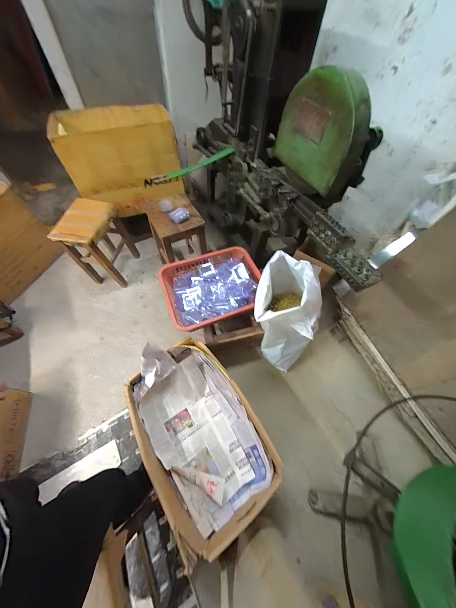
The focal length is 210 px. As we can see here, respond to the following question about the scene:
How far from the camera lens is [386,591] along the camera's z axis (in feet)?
2.572

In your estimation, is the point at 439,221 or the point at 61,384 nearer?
the point at 439,221

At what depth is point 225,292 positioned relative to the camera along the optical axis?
3.542ft

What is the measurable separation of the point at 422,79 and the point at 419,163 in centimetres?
31.1

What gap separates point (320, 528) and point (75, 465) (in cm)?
110.6

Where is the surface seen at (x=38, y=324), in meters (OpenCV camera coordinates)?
(-1.162, 0.128, 1.299)

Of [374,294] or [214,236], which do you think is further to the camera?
[214,236]

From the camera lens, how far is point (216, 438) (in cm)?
89.6

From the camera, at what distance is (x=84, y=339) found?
1.268m

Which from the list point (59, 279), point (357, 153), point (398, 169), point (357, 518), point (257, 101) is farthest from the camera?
point (59, 279)

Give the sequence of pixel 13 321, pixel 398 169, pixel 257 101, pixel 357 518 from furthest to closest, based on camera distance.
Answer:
pixel 13 321 → pixel 398 169 → pixel 357 518 → pixel 257 101

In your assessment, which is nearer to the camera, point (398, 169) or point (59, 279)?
point (398, 169)

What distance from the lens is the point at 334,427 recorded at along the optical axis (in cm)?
109.9

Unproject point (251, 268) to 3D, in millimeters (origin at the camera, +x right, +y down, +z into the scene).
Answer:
(124, -191, 1124)

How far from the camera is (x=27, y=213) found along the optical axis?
4.349 ft

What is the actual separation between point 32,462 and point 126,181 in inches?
57.71

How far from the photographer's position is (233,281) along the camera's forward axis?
1105 millimetres

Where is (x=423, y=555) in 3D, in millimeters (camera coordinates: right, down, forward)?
(497, 640, 537)

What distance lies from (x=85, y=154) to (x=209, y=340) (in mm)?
1099

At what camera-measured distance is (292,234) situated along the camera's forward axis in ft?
3.107

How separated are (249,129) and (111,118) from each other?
78.5cm

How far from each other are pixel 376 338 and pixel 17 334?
2073 millimetres

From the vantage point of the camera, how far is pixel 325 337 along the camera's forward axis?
1353mm
